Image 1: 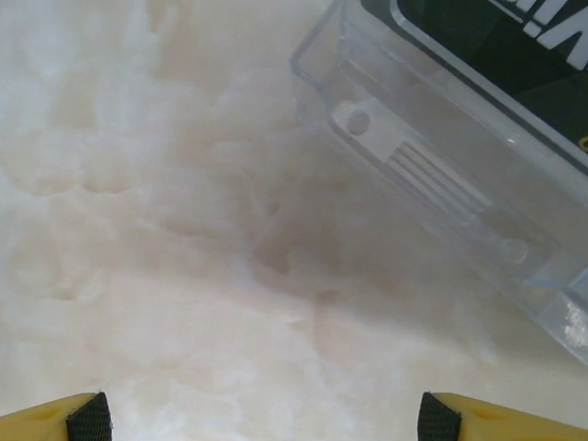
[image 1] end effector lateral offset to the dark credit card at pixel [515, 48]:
right: 5.2 cm
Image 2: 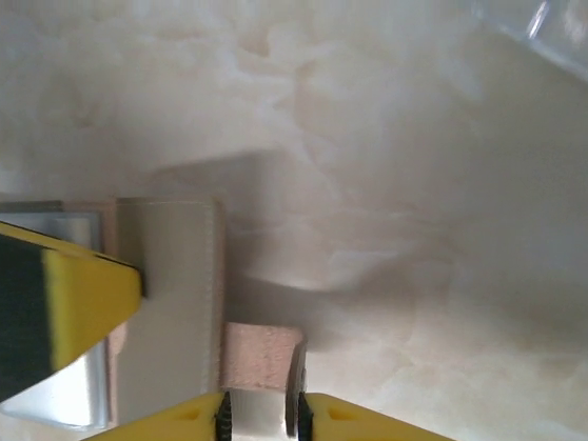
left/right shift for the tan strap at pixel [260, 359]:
left: 0.1 cm
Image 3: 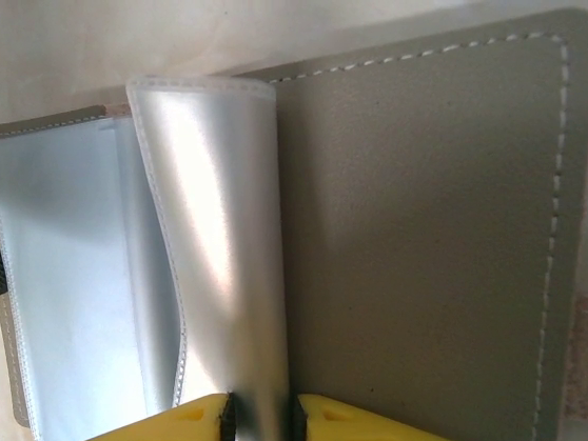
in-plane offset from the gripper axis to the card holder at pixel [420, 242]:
right: 2.8 cm, then up: 4.2 cm
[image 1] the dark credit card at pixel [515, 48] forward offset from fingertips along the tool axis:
2.7 cm
